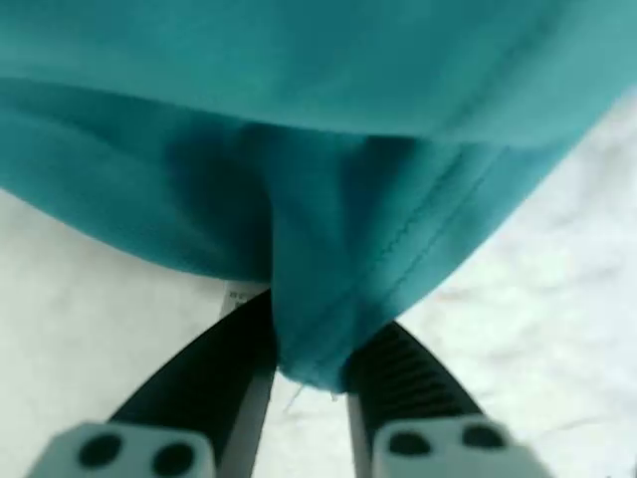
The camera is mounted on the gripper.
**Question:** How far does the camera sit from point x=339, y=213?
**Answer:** about 107 millimetres

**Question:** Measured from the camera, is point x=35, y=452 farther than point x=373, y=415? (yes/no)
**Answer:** yes

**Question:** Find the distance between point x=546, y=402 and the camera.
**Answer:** about 147 millimetres

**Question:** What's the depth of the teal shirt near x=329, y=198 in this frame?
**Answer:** about 106 millimetres

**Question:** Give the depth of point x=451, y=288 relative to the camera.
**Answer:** about 126 millimetres

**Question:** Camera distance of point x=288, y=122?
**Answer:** about 101 millimetres

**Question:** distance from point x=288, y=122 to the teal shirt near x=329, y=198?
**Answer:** about 20 millimetres

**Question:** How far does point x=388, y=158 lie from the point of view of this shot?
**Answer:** about 104 millimetres

